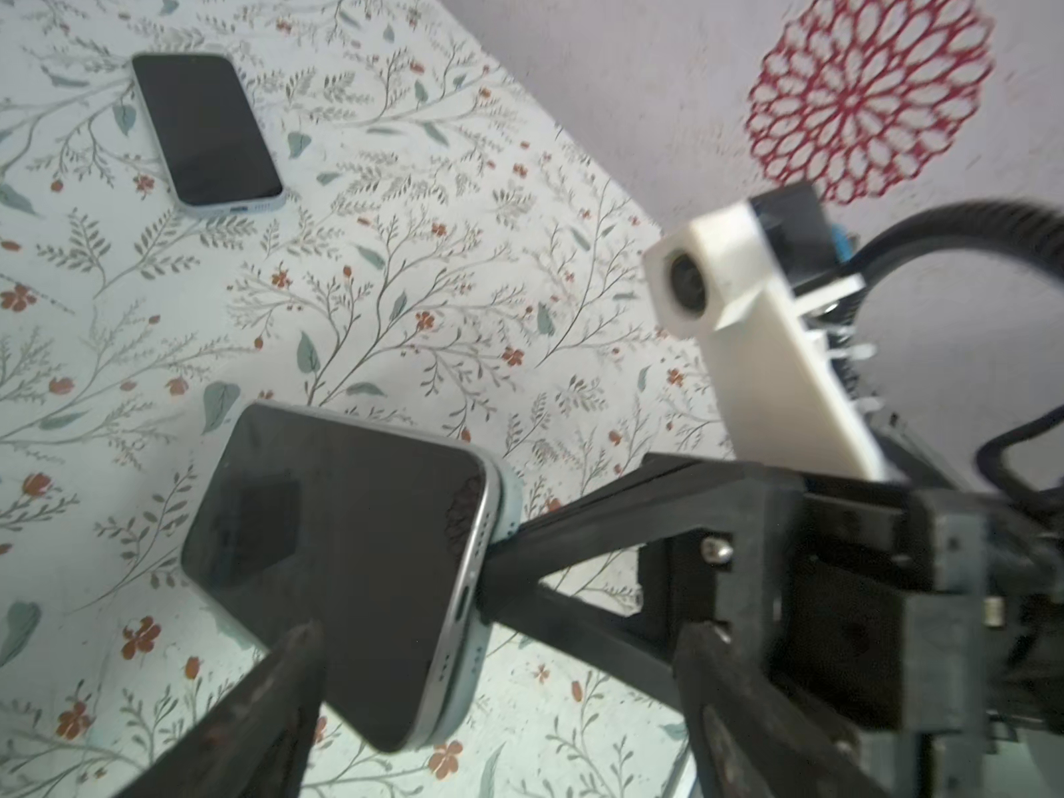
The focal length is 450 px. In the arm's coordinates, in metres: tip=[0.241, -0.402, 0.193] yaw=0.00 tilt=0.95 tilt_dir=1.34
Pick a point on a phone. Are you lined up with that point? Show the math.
Phone: pixel (213, 147)
Going straight down, the gripper lands at: (469, 649)
Offset right in the image ≈ -0.165 m
Offset up in the image ≈ 0.314 m
Image right, in the arm's axes = (cos(yaw), sin(yaw)) = (cos(0.00), sin(0.00)) = (1.000, 0.000)
Image up, in the arm's axes = (-sin(yaw), cos(yaw)) = (0.000, 1.000)
Move = offset right * image right + offset up * image up = -0.165 * (1.000, 0.000) + 0.314 * (0.000, 1.000) = (-0.165, 0.314) m
Target = tip + move = (0.241, -0.402) + (-0.165, 0.314) = (0.076, -0.088) m
Length of the move = sqrt((-0.165)^2 + 0.314^2) = 0.355 m
Lined up (within 0.02 m)? 0.355 >= 0.02, so no
